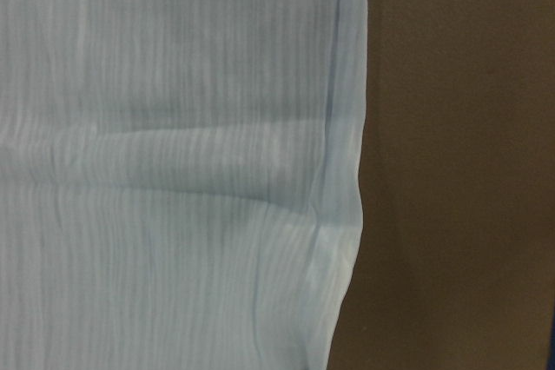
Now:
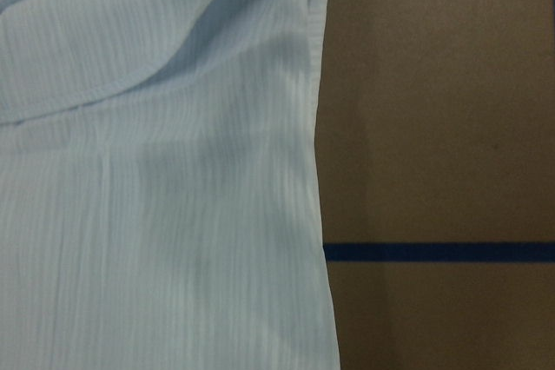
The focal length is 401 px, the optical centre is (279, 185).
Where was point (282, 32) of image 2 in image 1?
out of view
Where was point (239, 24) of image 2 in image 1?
out of view
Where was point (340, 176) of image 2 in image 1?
out of view
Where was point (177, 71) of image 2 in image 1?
out of view
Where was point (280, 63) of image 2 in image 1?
out of view
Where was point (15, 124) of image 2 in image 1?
out of view
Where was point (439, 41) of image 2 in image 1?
out of view
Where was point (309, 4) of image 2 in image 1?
out of view
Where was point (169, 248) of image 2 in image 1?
out of view
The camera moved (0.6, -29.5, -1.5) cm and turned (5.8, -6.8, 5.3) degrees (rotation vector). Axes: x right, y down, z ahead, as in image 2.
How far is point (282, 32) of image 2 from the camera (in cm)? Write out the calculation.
Same point in image 1: out of view, so can't triangulate
Depth by eye: about 20.6 cm
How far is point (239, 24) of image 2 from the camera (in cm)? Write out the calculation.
Same point in image 1: out of view, so can't triangulate
Depth by eye: about 21.7 cm
